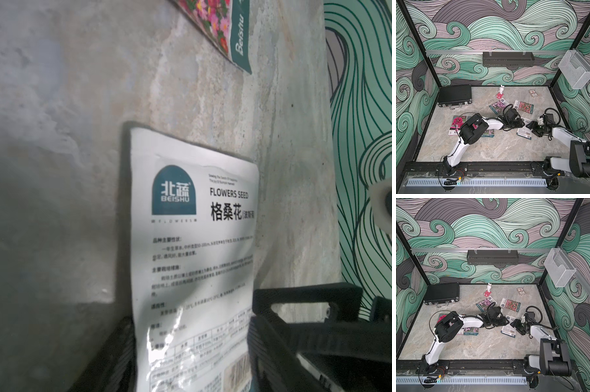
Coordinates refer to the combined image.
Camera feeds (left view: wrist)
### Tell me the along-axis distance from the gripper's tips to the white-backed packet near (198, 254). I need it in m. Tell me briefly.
0.033 m from the fingertips.

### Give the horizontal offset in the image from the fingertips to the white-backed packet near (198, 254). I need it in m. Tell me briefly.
It comes to 0.004 m right.

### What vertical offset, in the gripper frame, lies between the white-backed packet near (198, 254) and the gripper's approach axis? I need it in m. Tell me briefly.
Move 0.008 m up.

